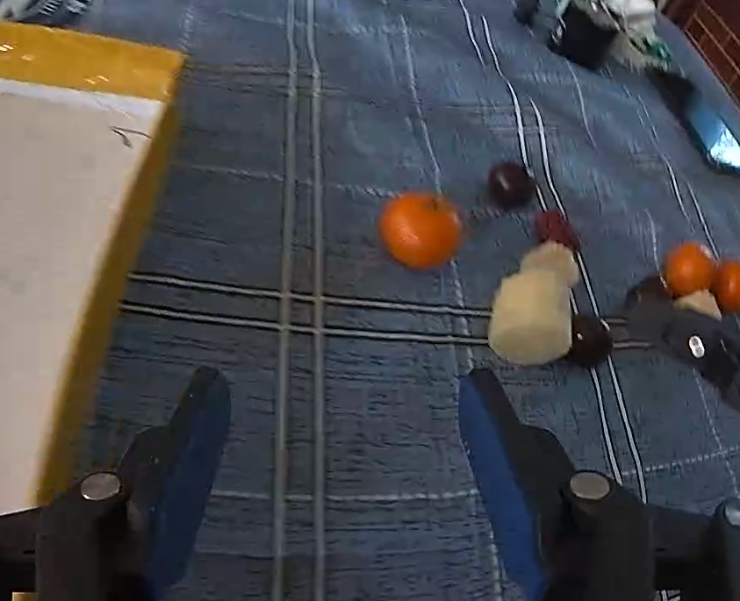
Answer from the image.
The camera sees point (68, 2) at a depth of 11.6 in.
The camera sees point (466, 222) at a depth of 11.5 in.
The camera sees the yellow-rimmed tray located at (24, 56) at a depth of 9.0 in.
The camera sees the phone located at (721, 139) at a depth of 17.3 in.
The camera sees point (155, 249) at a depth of 8.8 in.
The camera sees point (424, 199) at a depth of 9.8 in.
